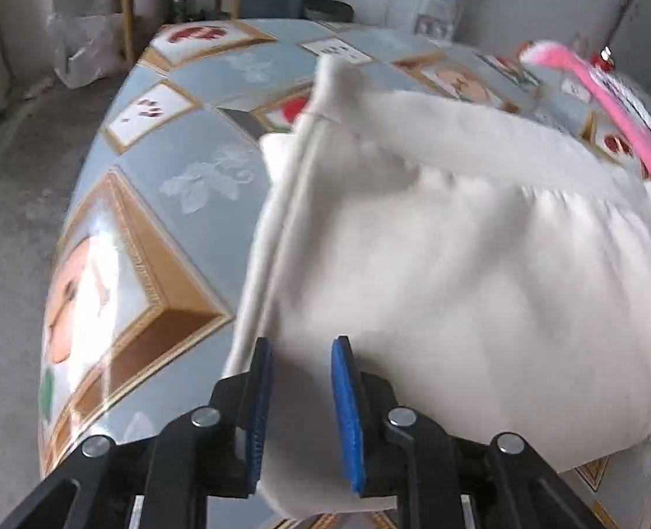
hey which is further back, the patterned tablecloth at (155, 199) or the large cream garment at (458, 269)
The patterned tablecloth.

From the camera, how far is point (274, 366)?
Approx. 11.3cm.

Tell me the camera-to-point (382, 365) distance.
Approx. 12.1cm.

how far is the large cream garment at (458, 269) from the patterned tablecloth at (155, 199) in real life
Approx. 15.2cm.

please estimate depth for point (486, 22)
Approx. 150.2cm.

